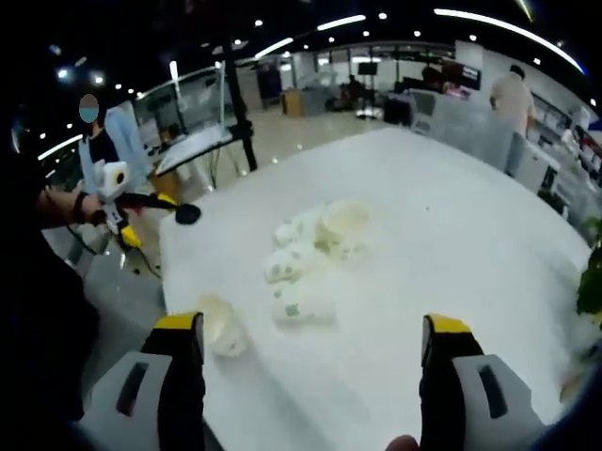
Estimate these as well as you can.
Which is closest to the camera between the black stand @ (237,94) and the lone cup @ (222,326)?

the lone cup

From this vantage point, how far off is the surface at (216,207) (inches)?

approx. 20.1in

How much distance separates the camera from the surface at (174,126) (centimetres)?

approx. 409.1cm

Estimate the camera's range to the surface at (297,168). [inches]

approx. 24.5in

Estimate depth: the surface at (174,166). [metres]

approx. 0.468m

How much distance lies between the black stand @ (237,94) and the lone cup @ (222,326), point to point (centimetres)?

approx. 70.8cm

